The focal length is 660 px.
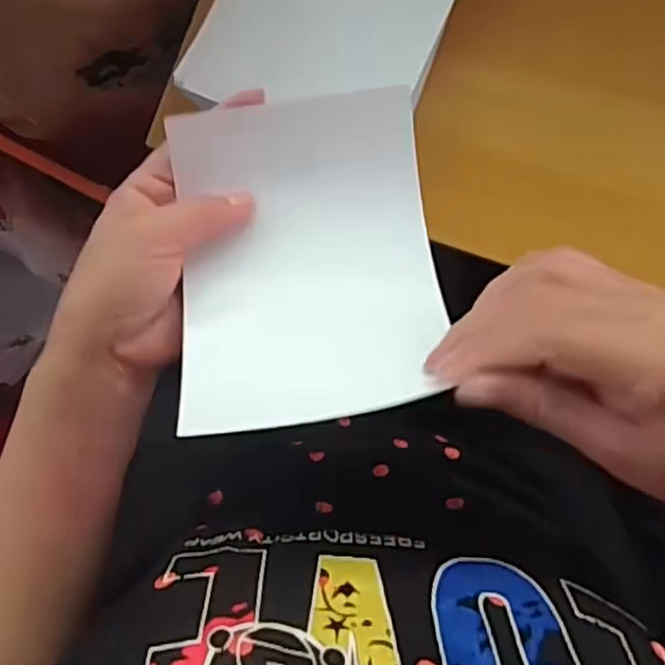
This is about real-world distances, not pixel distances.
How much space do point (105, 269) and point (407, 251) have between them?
14.3 cm

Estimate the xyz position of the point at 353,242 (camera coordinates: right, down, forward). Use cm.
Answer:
(0.8, -4.7, 32.5)

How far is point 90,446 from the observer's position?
310 mm

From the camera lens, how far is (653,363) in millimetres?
233

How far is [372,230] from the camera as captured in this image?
1.070 feet

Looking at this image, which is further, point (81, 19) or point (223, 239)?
point (81, 19)

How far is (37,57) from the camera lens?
43.9 cm

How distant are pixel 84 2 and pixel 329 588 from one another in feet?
1.18

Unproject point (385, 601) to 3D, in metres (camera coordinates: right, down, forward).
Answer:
(0.016, 0.097, 0.277)

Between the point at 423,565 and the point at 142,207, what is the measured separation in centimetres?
19.7

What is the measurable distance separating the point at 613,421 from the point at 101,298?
20.7cm

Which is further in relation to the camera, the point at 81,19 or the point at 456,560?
the point at 81,19

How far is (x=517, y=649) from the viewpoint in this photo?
26.5 cm

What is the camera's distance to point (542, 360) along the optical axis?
244 millimetres

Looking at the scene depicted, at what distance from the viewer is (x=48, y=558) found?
0.31 m

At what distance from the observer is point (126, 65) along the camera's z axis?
50.7cm

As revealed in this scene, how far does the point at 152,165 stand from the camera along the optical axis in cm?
30.8

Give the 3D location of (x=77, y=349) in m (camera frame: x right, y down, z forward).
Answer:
(-0.118, 0.006, 0.291)

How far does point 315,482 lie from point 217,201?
165 millimetres

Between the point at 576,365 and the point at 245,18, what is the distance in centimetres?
25.2
